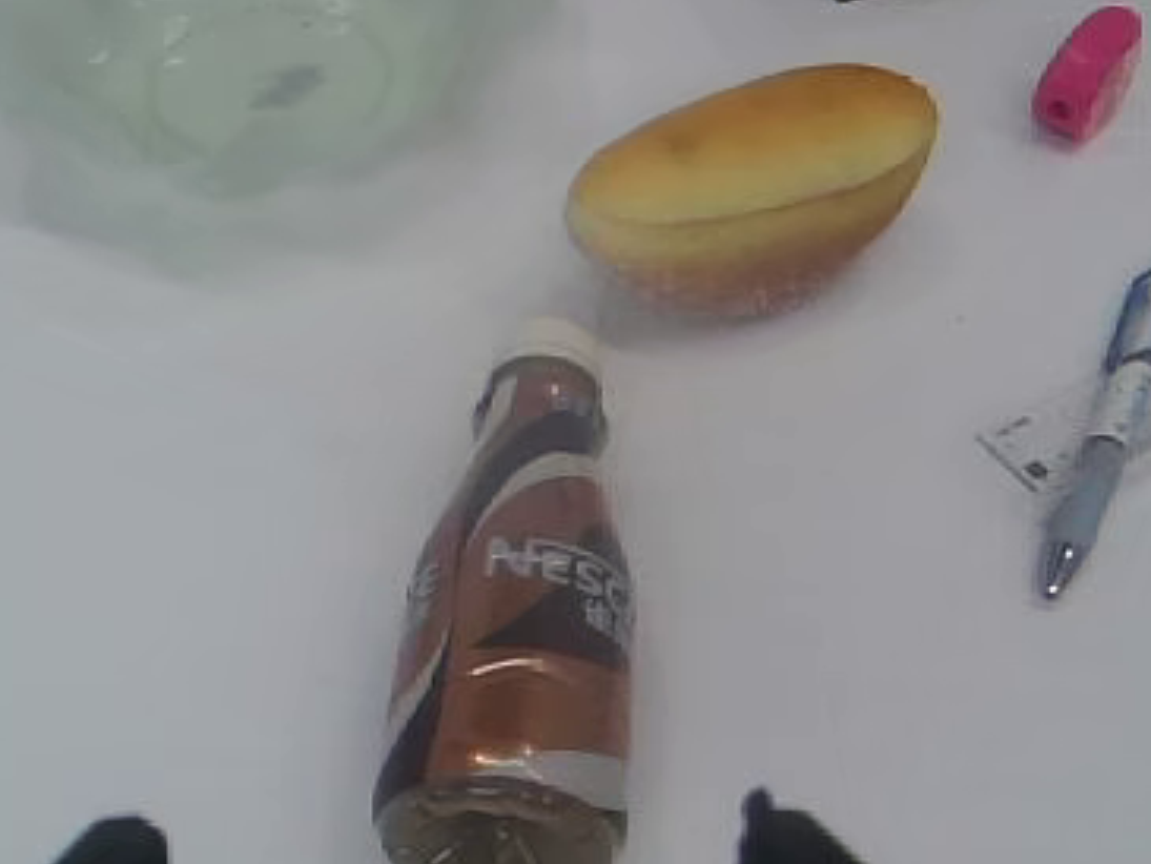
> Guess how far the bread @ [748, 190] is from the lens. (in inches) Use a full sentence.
The bread @ [748, 190] is at a depth of 17.5 in.
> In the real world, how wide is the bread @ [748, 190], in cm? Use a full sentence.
Measured across, the bread @ [748, 190] comes to 6.6 cm.
